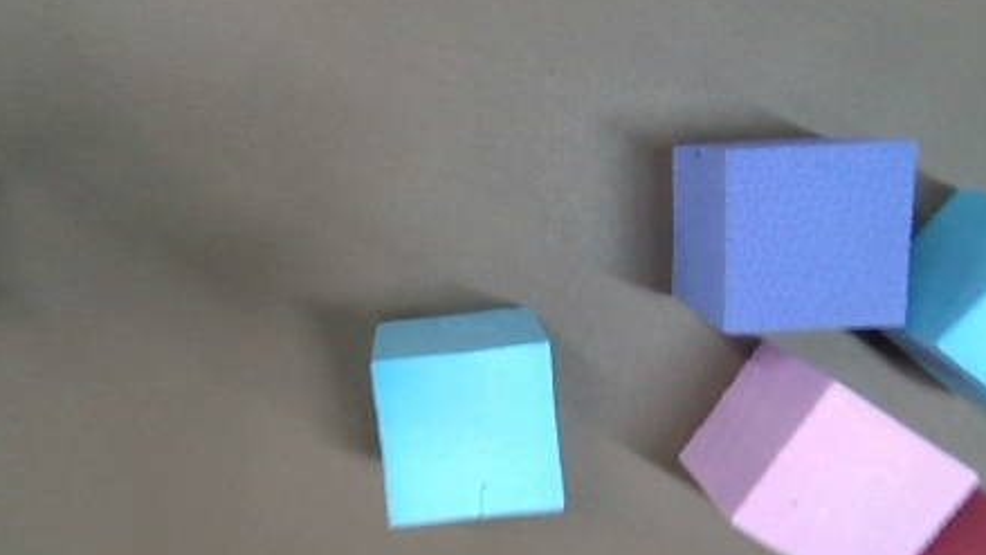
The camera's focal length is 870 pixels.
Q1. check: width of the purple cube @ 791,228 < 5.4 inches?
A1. Yes

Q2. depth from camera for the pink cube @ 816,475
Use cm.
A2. 29.5 centimetres

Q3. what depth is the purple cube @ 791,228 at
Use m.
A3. 0.279 metres

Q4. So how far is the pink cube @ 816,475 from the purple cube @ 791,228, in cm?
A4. 8.6 centimetres

